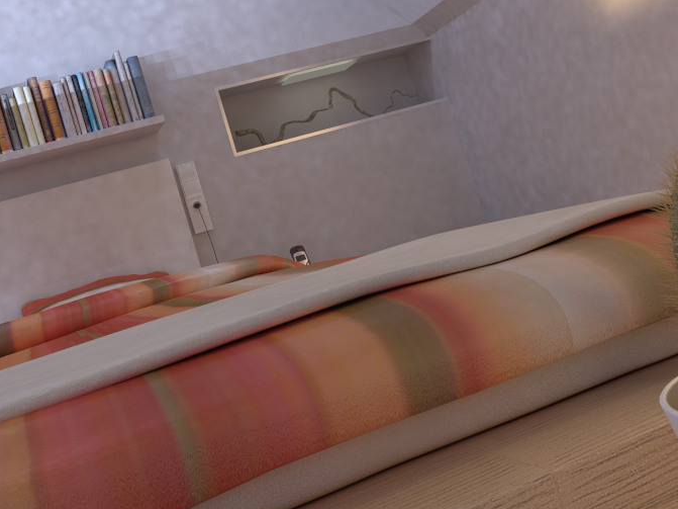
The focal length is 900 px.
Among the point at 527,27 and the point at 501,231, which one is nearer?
the point at 501,231

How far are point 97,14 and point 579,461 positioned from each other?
10.8ft

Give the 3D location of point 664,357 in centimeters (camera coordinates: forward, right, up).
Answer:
(84, 30, -9)

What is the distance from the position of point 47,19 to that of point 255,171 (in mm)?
1021

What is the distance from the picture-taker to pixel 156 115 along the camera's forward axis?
11.8ft

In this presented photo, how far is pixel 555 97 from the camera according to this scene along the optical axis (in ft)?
10.8

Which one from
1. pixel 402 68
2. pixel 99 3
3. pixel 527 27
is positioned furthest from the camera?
pixel 402 68

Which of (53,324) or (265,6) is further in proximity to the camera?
(265,6)

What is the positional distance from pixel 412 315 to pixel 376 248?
10.2 ft

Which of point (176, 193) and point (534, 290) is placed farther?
point (176, 193)

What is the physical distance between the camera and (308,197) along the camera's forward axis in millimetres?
3777

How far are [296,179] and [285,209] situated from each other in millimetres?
139

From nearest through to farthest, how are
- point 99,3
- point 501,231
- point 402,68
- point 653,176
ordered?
point 501,231
point 653,176
point 99,3
point 402,68

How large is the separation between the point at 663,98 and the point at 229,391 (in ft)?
7.97

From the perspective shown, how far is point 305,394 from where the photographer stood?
683 mm

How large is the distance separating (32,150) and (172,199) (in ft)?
1.85

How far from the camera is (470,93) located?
12.6 feet

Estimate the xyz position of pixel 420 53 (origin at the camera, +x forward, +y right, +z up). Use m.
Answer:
(4.13, 0.38, 0.93)

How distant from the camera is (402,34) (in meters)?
3.96

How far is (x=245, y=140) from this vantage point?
4011 mm

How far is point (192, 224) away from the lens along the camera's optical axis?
3.60 metres

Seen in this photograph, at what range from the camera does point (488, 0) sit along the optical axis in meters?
3.49

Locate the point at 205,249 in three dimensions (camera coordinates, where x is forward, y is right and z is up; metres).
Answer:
(3.62, -0.54, 0.02)
